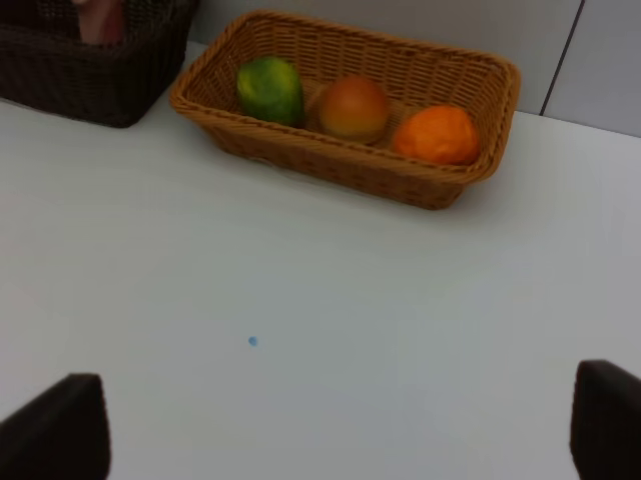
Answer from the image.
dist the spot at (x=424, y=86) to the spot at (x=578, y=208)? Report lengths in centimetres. 18
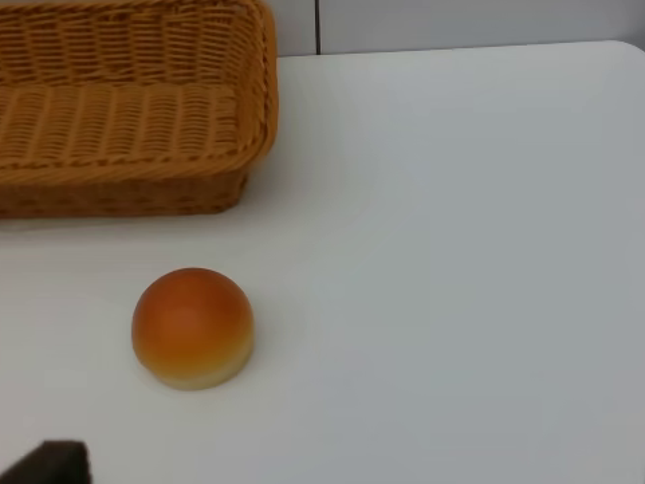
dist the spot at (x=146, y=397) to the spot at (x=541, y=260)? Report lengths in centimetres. 25
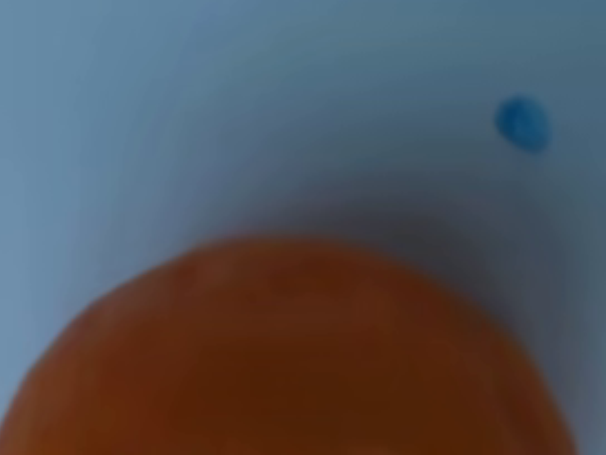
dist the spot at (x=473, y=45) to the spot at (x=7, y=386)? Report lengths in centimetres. 9
